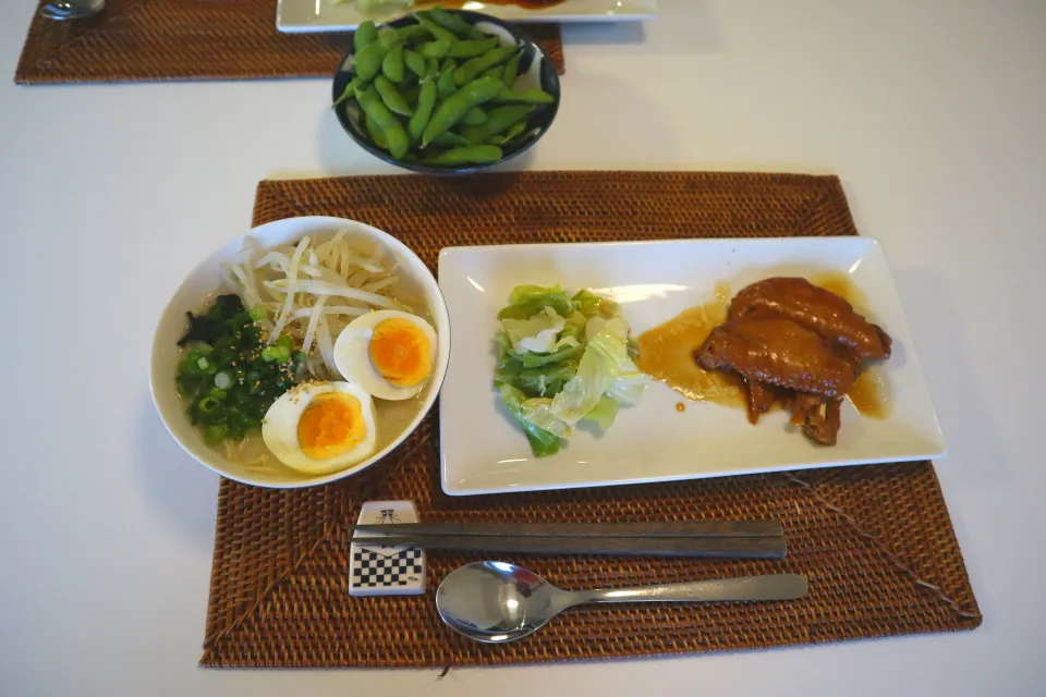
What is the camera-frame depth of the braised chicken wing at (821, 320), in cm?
49.2
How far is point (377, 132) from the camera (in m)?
0.512
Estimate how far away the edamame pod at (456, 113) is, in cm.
49.4
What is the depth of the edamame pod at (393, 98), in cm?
49.7
